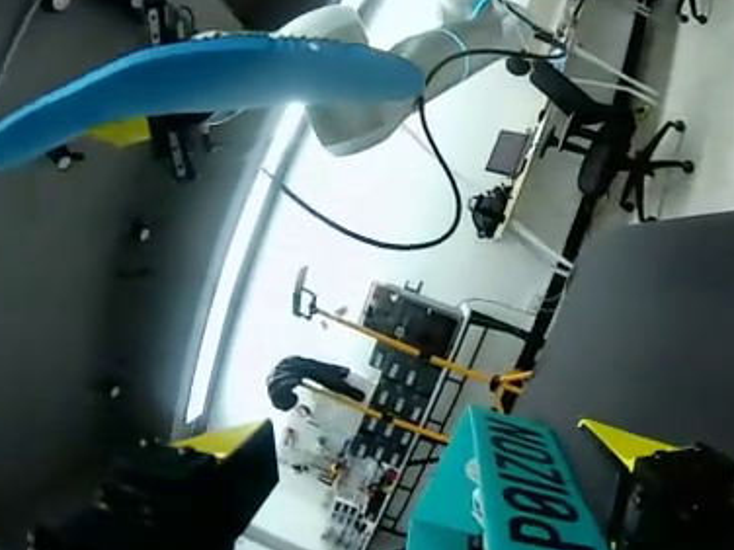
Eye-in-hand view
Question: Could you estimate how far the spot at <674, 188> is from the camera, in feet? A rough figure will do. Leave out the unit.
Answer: 6

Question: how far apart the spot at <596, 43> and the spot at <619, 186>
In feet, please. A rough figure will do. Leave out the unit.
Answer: 5

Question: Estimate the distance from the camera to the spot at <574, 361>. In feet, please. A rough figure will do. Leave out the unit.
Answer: 2

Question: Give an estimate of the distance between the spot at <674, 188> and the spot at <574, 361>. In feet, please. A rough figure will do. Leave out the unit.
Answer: 6

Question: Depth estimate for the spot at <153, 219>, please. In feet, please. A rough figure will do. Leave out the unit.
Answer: 11

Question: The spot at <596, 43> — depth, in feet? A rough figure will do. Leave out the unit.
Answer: 9

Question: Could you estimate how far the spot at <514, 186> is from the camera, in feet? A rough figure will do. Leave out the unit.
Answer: 8

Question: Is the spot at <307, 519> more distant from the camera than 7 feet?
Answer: Yes.

